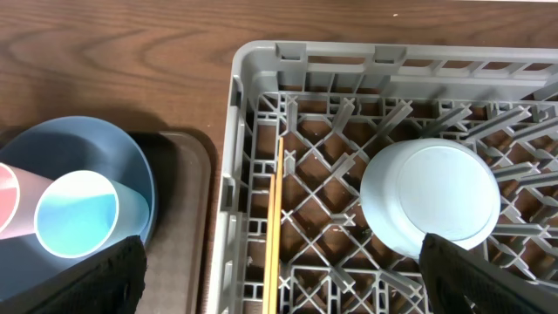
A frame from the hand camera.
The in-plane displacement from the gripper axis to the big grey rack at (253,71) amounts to 2.6 centimeters left and 2.8 centimeters up.
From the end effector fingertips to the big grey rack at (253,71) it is 24.4 centimeters.
